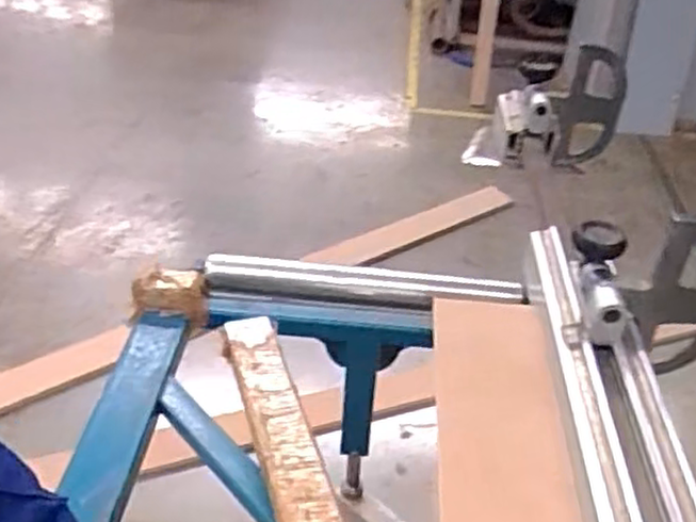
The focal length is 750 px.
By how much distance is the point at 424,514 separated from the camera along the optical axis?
63.77 inches

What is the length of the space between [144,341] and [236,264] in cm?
15.8

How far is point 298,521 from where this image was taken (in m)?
0.65

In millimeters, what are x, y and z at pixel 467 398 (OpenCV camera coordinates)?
(121, 140, 757)

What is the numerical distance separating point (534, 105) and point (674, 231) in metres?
0.49

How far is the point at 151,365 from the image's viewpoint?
83.0 cm

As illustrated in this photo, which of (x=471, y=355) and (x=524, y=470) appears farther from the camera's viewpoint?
(x=471, y=355)

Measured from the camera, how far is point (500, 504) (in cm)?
66.6

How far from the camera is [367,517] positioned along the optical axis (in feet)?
3.51

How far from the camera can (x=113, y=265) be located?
7.580 feet

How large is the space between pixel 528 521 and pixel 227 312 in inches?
17.07

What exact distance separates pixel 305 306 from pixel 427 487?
891 millimetres

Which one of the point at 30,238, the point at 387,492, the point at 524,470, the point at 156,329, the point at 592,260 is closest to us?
the point at 524,470

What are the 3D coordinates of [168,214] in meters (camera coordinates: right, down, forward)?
(-0.622, -0.161, 2.641)

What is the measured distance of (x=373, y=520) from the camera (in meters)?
1.07

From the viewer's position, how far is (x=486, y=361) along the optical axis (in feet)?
2.58

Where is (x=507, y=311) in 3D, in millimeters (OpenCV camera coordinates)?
(181, 57, 843)

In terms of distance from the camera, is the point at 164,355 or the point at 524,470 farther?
the point at 164,355

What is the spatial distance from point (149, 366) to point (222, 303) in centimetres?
13.6

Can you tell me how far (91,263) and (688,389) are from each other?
179.2 cm

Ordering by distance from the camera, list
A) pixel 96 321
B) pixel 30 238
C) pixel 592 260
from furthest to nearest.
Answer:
pixel 30 238
pixel 96 321
pixel 592 260

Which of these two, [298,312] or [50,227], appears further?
[50,227]

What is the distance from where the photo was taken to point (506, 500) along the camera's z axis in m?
0.67
